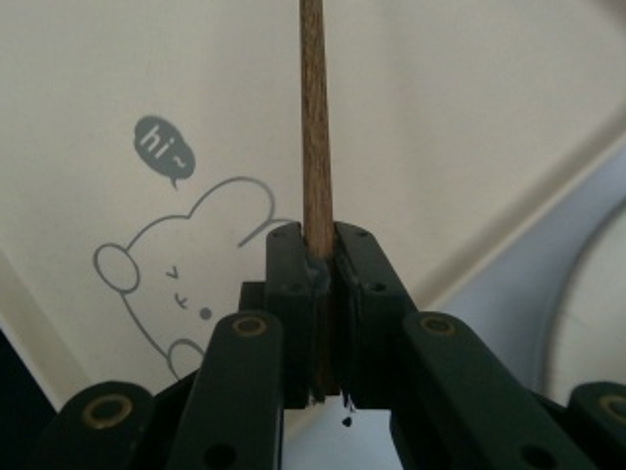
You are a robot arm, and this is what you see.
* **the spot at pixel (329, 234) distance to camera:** 0.10 m
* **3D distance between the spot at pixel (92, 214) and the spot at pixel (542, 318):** 0.18 m
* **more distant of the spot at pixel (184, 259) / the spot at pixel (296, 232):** the spot at pixel (184, 259)
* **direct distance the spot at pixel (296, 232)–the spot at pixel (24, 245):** 0.12 m
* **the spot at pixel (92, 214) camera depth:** 0.16 m
